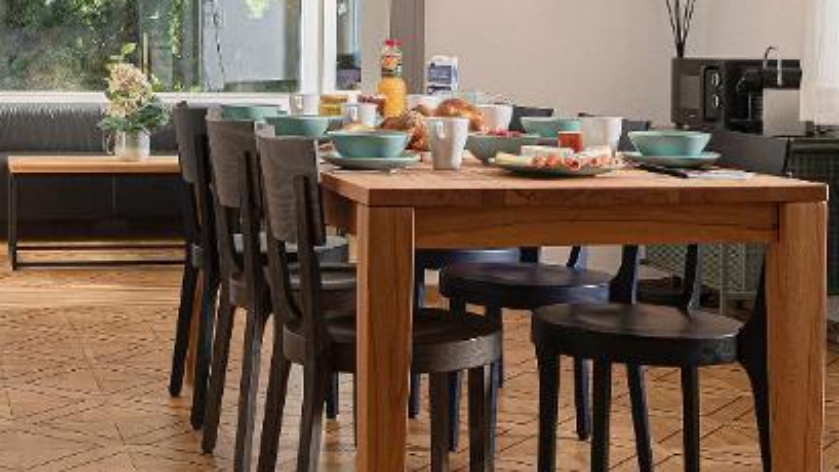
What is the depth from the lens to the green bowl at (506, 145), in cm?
351.4
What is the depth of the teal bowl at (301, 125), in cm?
378.7
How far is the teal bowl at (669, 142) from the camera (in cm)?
334.0
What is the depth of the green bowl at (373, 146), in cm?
330.0
